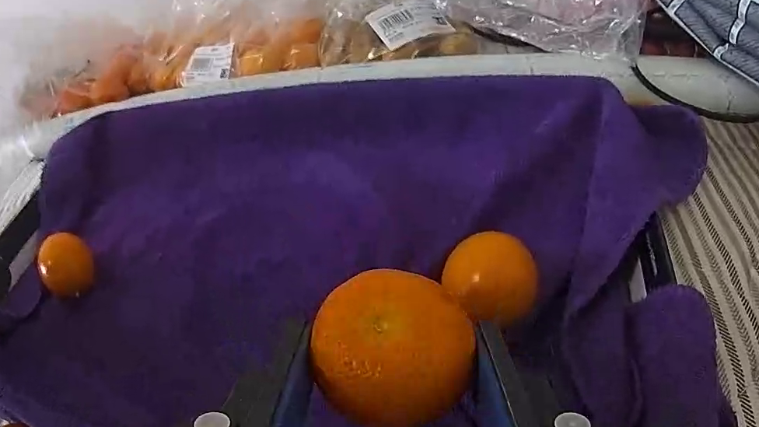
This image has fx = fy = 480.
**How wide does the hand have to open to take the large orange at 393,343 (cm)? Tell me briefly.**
To grasp the large orange at 393,343, the gripper must open about 3.9cm.

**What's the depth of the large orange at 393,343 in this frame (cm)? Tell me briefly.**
The depth of the large orange at 393,343 is 10.3cm.

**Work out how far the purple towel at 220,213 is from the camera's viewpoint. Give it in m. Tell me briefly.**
The depth of the purple towel at 220,213 is 0.234m.

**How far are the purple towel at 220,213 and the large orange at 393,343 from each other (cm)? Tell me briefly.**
Between the purple towel at 220,213 and the large orange at 393,343, the distance is 16.0cm.

